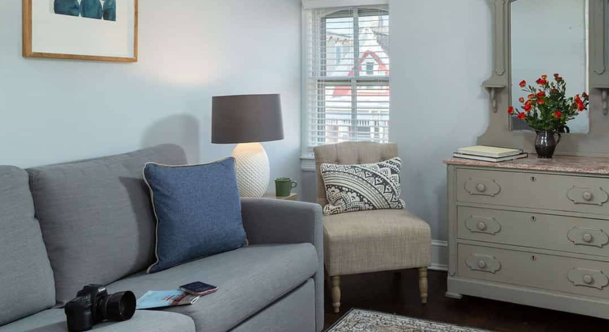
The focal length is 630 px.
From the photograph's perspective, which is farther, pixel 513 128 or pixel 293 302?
pixel 513 128

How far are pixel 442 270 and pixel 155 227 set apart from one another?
214cm

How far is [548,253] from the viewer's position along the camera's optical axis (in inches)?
124

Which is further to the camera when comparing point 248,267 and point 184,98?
point 184,98

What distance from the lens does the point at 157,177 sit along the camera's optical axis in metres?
2.59

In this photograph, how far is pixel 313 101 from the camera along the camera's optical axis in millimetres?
4689

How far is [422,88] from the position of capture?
404cm

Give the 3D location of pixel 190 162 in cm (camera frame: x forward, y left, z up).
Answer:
(356, 63, 2)

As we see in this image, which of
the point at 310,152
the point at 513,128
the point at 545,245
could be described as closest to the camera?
the point at 545,245

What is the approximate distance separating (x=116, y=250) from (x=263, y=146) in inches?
74.0

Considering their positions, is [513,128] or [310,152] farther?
[310,152]

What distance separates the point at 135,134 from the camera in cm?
315

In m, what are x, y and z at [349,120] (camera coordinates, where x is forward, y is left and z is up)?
(4.58, -0.33, 0.33)

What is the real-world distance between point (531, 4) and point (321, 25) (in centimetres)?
160

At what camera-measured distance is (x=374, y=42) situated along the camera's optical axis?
14.5ft

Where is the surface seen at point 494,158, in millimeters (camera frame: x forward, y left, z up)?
(3309, -1022, 38)

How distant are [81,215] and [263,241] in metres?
0.85

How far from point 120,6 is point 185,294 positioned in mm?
1537

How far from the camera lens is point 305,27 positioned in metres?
4.63

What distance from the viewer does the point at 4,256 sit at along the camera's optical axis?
202 centimetres

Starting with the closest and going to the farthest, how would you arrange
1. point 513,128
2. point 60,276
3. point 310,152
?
point 60,276
point 513,128
point 310,152

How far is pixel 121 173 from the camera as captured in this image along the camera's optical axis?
2622 millimetres

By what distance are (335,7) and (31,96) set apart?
2.46 meters
